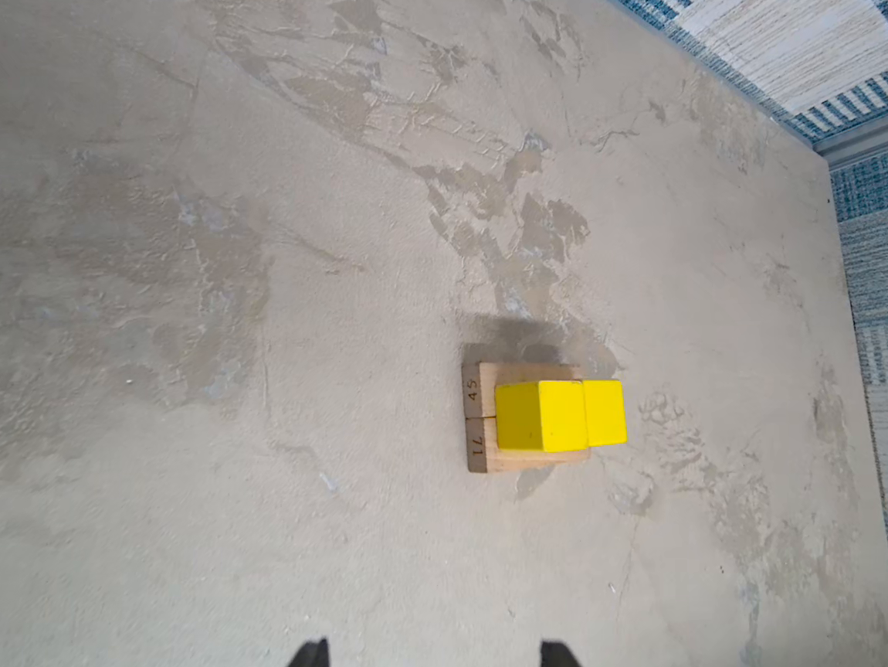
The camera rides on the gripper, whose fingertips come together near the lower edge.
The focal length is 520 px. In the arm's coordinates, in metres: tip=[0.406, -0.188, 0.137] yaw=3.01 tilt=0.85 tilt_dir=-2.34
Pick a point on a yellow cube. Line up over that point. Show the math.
Yellow cube: at (539, 409)
Going straight down, the gripper lands at: (243, 528)
Error right in the picture ≈ 0.113 m
Error up in the picture ≈ 0.042 m
Picture right, in the arm's axes = (cos(yaw), sin(yaw)) = (cos(3.01), sin(3.01)) = (-0.991, 0.131)
Picture up, in the arm's axes = (-sin(yaw), cos(yaw)) = (-0.131, -0.991)
Move = error right · picture right + error up · picture up = 0.113 · (-0.991, 0.131) + 0.042 · (-0.131, -0.991) = (-0.117, -0.027) m
Target = tip + move = (0.406, -0.188) + (-0.117, -0.027) = (0.289, -0.215) m
Length of the move = √((-0.117)² + (-0.027)²) = 0.120 m
Lined up before moving (within 0.02 m)? 0.120 ≥ 0.02, so no
